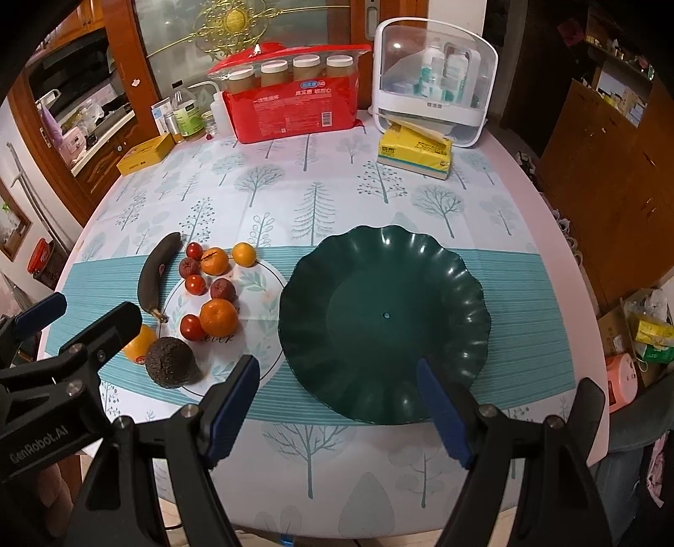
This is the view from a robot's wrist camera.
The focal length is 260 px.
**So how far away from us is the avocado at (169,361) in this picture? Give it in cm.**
22.1 centimeters

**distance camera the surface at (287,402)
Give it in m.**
0.252 meters

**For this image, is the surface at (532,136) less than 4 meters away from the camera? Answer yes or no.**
Yes

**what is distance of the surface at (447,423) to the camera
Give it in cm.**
7.9 centimeters

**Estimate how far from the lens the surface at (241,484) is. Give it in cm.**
20.4 centimeters

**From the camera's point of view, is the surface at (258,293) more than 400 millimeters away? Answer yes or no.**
No

